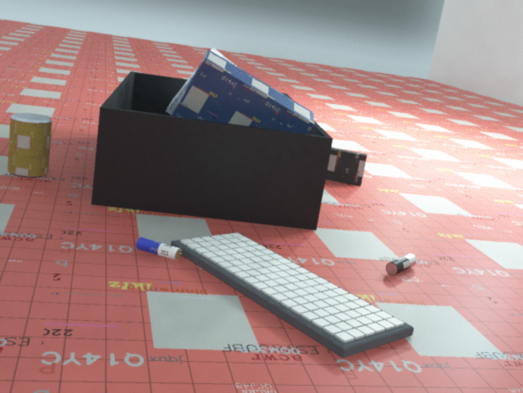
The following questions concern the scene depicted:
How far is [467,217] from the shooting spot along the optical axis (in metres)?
1.482

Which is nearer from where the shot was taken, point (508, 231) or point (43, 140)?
point (43, 140)

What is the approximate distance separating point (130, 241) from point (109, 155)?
19.5cm

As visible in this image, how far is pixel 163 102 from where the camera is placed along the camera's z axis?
1714mm

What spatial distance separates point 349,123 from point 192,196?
5.088 ft

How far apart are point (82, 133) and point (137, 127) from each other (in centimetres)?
62.9

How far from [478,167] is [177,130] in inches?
50.07

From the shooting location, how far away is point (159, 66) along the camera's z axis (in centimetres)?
361.7

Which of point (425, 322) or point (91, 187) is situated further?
point (91, 187)

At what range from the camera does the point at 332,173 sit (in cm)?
161.9

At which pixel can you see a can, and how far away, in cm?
(29, 145), 124.3 cm

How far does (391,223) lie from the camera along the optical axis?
4.394ft

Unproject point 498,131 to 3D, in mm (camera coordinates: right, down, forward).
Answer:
(1095, -301, 3126)

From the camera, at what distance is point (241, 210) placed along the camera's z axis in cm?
119.6

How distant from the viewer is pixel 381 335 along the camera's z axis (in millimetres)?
809

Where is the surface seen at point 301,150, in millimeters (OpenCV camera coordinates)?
(69, -80, 1177)

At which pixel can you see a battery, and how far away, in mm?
[158,248], 977 mm

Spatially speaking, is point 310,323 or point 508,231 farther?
point 508,231

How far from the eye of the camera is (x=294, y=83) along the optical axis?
3842 millimetres
